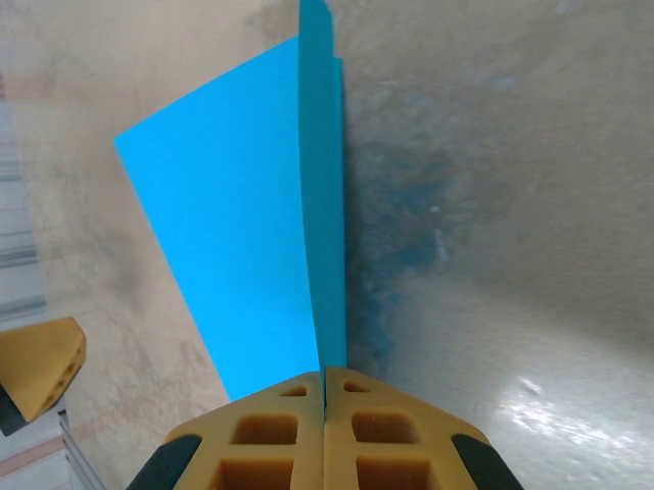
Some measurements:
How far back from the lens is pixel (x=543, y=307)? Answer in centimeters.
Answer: 10.2
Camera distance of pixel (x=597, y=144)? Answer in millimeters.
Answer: 88
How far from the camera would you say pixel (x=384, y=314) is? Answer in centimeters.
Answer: 13.8
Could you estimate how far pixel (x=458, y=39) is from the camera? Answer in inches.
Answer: 4.1
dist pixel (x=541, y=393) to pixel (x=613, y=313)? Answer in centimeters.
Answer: 2.9
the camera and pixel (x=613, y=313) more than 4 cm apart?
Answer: Yes
